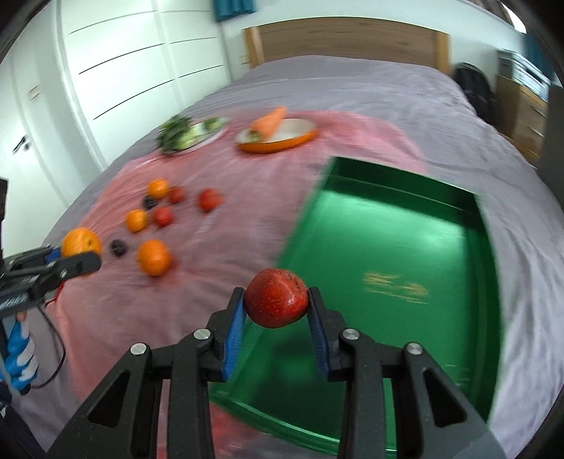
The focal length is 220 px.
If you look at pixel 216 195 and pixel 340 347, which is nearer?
pixel 340 347

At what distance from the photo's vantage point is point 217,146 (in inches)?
17.60

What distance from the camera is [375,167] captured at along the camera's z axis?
24.8 cm

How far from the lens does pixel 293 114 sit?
18.72 inches

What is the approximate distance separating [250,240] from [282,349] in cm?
11.8

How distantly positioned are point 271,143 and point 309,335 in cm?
32.5

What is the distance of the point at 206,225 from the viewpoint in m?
0.261

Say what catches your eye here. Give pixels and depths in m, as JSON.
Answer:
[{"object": "green tray", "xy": [405, 254], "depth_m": 0.192}, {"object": "red fruit", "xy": [276, 298], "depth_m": 0.096}]

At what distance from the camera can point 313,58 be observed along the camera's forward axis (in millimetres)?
996

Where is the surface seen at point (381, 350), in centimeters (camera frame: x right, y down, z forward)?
(4.1, 4.4, 6.8)

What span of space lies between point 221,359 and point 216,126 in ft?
2.021

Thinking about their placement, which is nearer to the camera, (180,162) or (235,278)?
(235,278)

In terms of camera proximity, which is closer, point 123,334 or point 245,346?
point 245,346

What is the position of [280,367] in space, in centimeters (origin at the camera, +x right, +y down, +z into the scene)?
(0.4, 10.0, 14.6)

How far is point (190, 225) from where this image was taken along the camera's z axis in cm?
27.0

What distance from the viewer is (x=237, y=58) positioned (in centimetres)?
139.4

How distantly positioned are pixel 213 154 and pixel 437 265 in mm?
432

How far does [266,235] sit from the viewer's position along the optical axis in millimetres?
232
